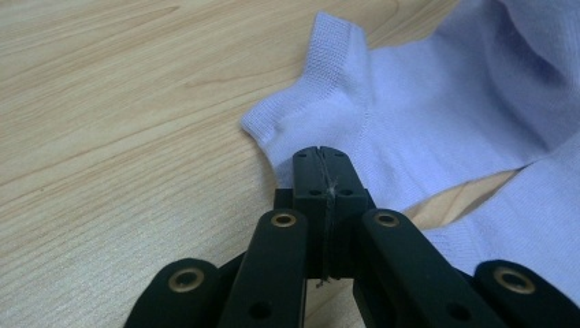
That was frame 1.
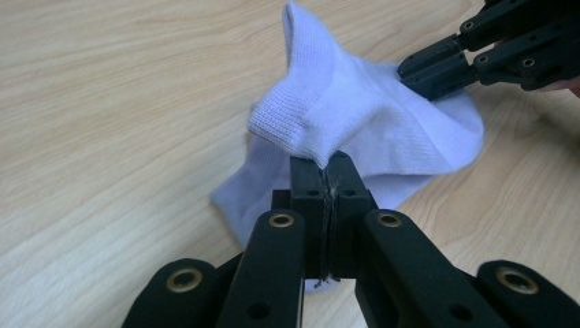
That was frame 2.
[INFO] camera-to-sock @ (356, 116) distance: 12 centimeters
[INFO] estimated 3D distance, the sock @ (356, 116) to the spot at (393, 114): 3 centimeters
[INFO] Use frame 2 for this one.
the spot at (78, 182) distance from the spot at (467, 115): 22 centimeters
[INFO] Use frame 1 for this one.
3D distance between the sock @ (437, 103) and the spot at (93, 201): 14 centimeters
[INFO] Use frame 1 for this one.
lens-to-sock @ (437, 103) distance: 13 centimeters
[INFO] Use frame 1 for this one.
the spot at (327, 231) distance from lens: 7 centimeters
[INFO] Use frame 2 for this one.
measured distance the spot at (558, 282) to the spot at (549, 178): 8 centimeters
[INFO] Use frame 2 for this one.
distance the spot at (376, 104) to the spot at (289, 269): 9 centimeters
